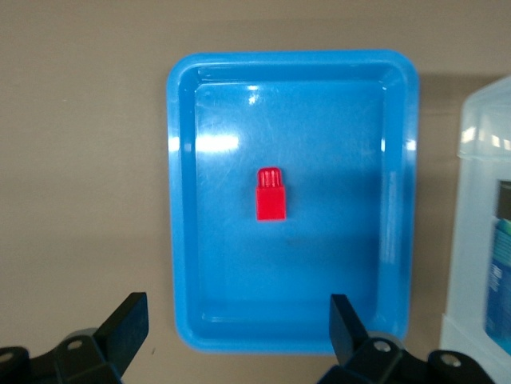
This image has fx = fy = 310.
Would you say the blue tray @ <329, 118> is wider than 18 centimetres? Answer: yes
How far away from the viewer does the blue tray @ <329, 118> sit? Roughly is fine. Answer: Estimated at 35 centimetres.
